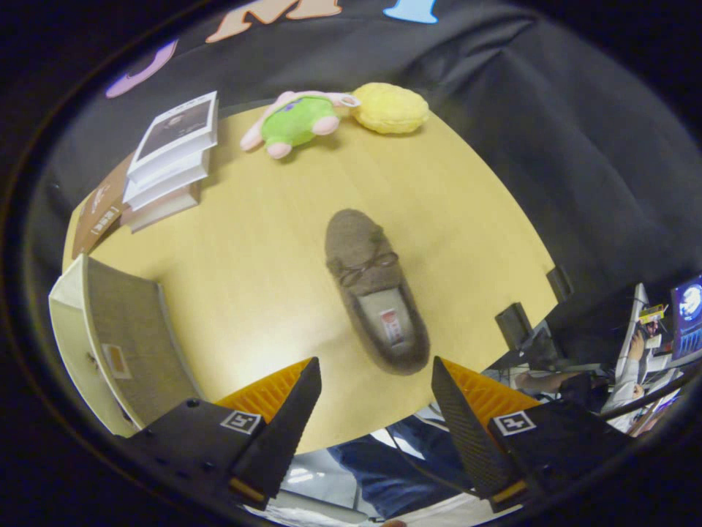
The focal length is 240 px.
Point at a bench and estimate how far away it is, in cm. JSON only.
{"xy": [257, 255], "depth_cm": 30.5}
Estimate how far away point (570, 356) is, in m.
0.954
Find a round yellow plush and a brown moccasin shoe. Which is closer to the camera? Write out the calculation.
Round yellow plush: at (390, 108), depth ~ 35.6 cm
Brown moccasin shoe: at (374, 289), depth ~ 24.6 cm
Compare the depths: 24.6 < 35.6
Closer: brown moccasin shoe
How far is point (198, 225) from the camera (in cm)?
29.2
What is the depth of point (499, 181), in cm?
44.1
